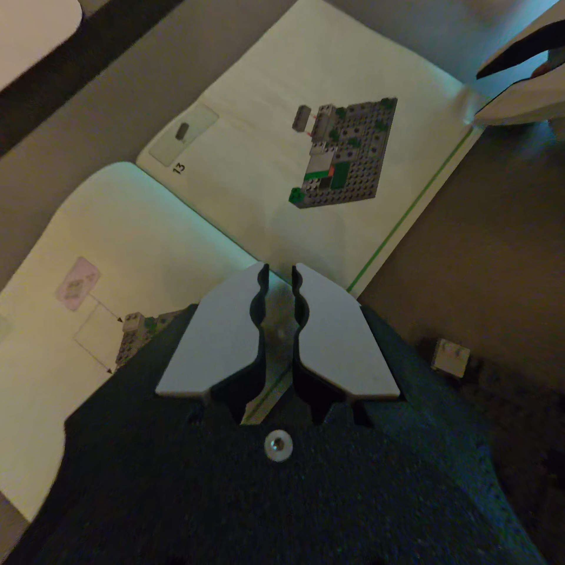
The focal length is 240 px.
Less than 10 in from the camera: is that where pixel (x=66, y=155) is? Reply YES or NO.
YES
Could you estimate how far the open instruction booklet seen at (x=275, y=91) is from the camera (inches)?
7.0 in
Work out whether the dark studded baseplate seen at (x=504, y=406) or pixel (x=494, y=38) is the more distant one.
Pixel (x=494, y=38)
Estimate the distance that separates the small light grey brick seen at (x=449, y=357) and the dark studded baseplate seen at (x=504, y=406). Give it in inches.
1.8 in
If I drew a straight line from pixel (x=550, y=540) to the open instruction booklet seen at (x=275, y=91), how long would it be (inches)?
12.6 in
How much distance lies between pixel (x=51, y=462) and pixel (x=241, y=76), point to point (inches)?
11.1 in
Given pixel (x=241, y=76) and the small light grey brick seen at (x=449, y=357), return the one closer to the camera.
The small light grey brick seen at (x=449, y=357)
